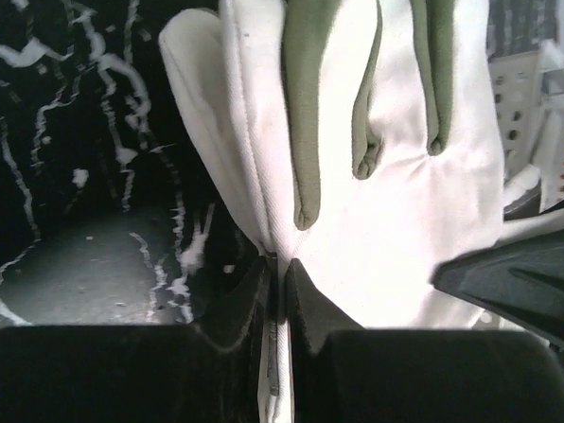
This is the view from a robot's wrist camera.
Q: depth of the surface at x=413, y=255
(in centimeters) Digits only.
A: 18.7
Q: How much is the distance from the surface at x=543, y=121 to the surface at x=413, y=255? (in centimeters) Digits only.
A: 28.5
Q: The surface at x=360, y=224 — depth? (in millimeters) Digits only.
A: 168
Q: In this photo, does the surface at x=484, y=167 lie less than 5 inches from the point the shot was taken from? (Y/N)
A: N
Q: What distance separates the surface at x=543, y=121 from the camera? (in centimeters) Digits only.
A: 36.5
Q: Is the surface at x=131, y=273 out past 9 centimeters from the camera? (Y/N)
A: Y
